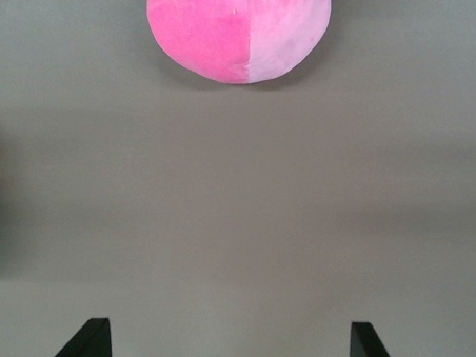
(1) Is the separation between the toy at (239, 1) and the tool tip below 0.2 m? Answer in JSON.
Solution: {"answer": false}
